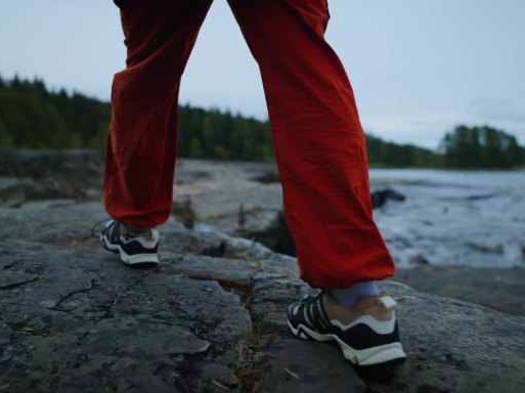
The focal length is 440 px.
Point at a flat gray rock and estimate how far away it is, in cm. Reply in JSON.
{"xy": [509, 293], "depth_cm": 187.6}
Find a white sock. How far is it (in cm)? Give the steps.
Location: (355, 293)
Edges: (334, 297), (377, 287)
Apparent size = sqrt((377 - 334)**2 + (297 - 287)**2) = 44 px
Physical size ~ 7.1 cm
Distance from the camera = focal length * physical size / apparent size = 440 * 7.1 / 44 = 71.0 cm
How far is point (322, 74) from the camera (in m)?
0.698
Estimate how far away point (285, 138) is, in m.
0.712
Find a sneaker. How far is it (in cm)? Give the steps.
Location: (350, 326)
Edges: (288, 308), (400, 342)
Apparent size = sqrt((400 - 288)**2 + (342 - 308)**2) = 117 px
Physical size ~ 18.6 cm
Distance from the camera = focal length * physical size / apparent size = 440 * 18.6 / 117 = 69.9 cm
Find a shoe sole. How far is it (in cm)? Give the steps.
Location: (356, 354)
Edges: (288, 325), (403, 360)
Apparent size = sqrt((403 - 288)**2 + (360 - 325)**2) = 120 px
Physical size ~ 18.5 cm
Distance from the camera = focal length * physical size / apparent size = 440 * 18.5 / 120 = 67.8 cm
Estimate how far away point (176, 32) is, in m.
0.842
